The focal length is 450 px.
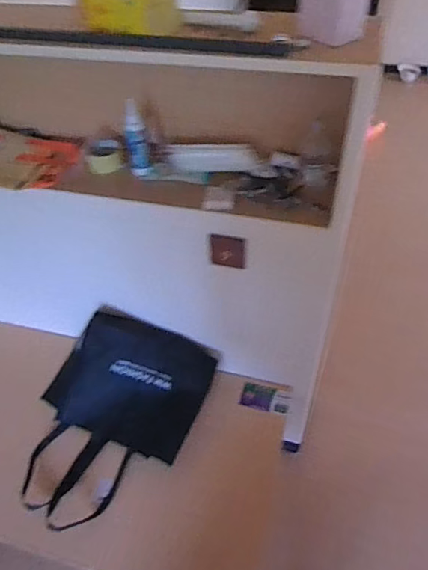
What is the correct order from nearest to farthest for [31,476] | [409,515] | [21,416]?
[31,476], [21,416], [409,515]

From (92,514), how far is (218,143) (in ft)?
3.179

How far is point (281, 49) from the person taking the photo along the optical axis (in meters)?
0.719

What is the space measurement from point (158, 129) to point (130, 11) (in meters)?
0.324

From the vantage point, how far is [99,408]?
127.4 cm

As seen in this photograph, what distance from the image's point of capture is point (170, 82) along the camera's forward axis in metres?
1.028

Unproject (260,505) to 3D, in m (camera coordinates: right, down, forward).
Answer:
(0.123, 0.580, 1.184)

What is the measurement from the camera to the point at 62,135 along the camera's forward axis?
1.183m

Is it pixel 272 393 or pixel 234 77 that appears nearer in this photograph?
pixel 234 77

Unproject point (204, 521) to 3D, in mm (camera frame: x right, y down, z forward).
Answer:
(-24, 615, 1172)

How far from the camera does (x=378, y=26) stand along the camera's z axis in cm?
75.1

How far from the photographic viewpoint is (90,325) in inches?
50.17

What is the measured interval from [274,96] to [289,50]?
0.909 ft

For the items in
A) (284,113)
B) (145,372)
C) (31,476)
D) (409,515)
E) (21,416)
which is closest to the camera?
(284,113)

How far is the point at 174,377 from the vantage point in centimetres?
130.1

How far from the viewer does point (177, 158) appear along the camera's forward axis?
1067 mm

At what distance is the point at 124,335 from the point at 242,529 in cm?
60.3

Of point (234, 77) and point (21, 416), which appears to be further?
point (21, 416)

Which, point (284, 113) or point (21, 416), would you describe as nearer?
point (284, 113)

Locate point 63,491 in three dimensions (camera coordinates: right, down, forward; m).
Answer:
(-0.385, 0.531, 1.155)

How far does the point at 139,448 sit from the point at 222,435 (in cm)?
22.9

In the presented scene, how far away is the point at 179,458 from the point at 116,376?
29.1 centimetres

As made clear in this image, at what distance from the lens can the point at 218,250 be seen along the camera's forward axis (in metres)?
1.003
